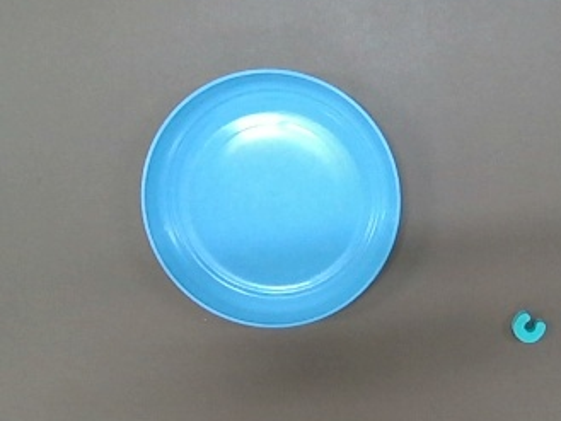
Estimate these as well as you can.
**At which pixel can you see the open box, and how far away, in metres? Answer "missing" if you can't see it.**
missing

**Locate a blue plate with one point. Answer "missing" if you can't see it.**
(271,196)

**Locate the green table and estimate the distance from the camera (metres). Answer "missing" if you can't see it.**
missing

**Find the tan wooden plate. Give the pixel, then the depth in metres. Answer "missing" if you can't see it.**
missing

